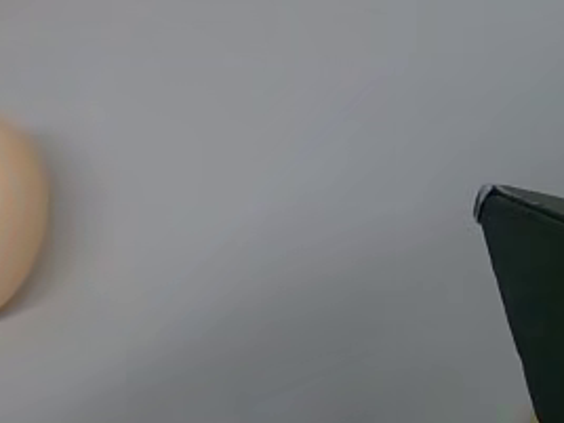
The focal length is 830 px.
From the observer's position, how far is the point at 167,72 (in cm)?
22.2

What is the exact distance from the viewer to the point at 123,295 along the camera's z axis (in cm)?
19.3

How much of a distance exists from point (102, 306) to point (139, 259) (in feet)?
0.048

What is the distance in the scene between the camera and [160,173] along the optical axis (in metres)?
0.208

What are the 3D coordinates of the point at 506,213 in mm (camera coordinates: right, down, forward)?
(26, 0, 106)

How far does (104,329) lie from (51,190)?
0.038 meters

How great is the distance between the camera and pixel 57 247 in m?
0.195

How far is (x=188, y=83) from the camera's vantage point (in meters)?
0.221

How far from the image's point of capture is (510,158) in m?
0.229

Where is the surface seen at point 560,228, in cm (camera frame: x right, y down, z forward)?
(2.9, 0.2, 9.4)

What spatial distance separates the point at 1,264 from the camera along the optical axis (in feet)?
0.557

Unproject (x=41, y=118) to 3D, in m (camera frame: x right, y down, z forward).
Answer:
(-0.063, -0.024, 0.209)

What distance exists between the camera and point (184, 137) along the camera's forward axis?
21.4 cm

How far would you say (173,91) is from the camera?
0.719 feet
